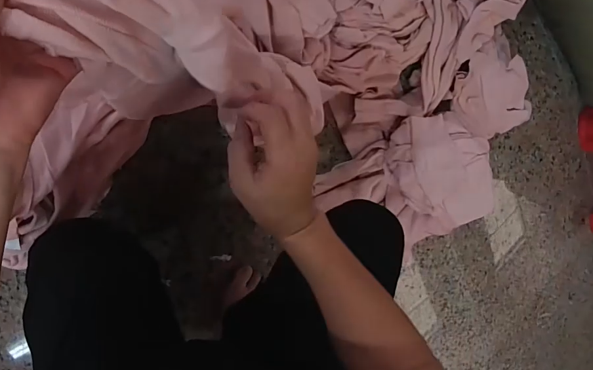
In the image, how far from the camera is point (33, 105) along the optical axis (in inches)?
7.49

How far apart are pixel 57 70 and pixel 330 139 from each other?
1.986 feet

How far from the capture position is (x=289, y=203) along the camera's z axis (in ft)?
1.101

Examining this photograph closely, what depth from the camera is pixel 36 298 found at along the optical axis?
0.372 m

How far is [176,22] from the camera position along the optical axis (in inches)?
8.91

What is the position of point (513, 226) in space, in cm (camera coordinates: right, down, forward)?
(59.3, 11.5, 97.1)

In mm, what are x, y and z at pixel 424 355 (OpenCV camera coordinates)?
(129, 159, 346)

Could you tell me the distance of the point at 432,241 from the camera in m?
0.875

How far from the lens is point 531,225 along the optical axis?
1.001 metres

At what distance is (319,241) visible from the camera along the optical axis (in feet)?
1.157

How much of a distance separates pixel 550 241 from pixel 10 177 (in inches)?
50.39

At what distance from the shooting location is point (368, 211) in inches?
19.99

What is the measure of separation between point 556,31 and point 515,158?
1.392 ft

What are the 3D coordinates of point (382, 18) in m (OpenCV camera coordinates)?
(0.159, -0.277, 0.640)

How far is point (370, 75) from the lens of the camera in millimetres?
692

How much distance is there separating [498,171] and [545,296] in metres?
0.526
